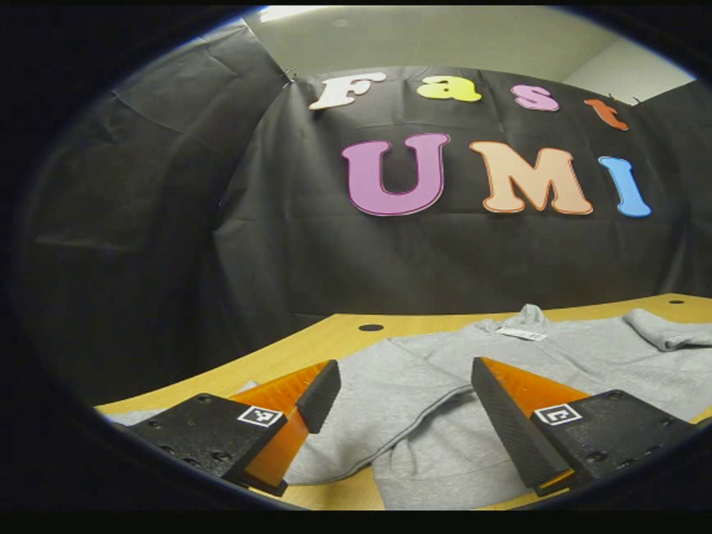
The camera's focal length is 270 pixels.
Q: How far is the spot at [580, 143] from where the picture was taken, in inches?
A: 19 inches
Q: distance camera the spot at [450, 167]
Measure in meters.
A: 0.64 meters
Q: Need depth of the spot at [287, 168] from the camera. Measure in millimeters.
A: 752 millimeters
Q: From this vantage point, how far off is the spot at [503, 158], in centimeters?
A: 60 centimeters
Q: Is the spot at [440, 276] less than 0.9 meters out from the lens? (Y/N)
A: Y
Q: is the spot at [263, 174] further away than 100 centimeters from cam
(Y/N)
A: N
